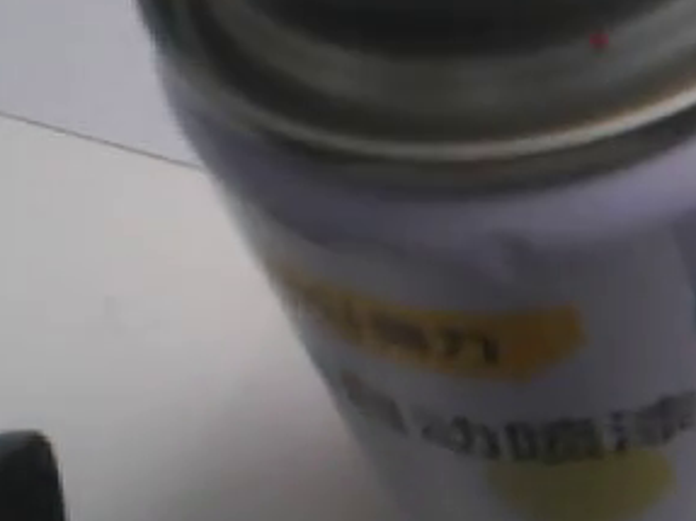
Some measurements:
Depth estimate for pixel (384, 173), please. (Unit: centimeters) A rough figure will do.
I'd estimate 8 cm.

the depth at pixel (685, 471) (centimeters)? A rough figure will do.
Depth: 11 cm.

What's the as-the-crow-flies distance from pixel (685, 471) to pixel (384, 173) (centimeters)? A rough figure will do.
Best guess: 5 cm.

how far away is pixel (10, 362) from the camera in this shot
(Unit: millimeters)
Approximately 247 mm.

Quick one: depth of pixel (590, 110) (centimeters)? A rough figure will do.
8 cm or so.

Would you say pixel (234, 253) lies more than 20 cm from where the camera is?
yes

